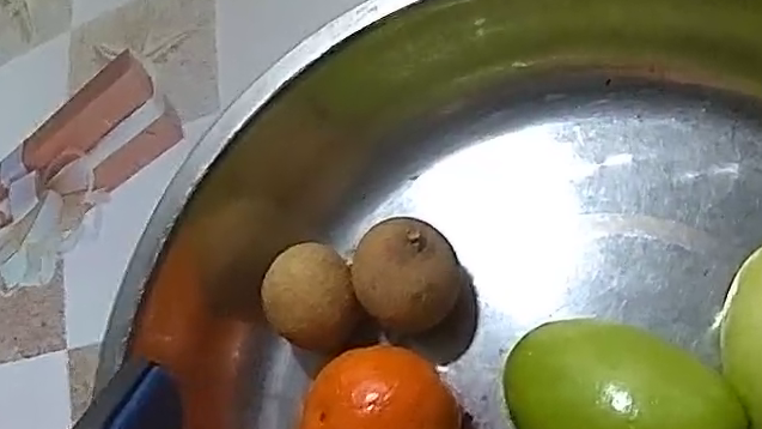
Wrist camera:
To protect a centred gripper from the large green oval fruit at (626, 422), on which side should a bumper pad go, right or left? Answer: Right
Interpolating halfway from the brown fruit at (407, 276) toward the large green oval fruit at (626, 422), is the new point to the right or left of where you started? Answer: Right
